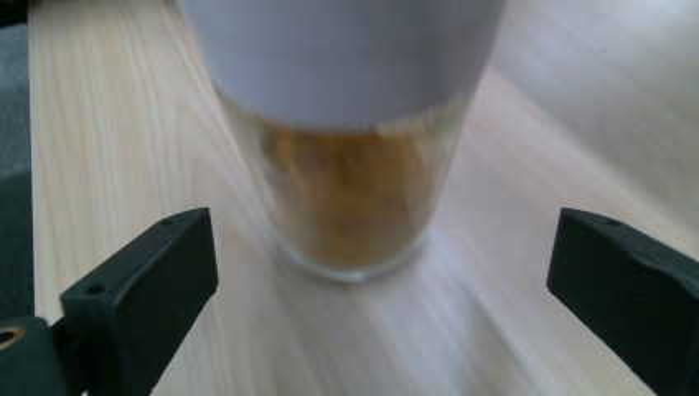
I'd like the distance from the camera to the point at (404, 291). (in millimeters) ~133 millimeters
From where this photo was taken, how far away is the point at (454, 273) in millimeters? ~136 millimeters
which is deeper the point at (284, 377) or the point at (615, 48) the point at (615, 48)
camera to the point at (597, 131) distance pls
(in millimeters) ~171 millimeters
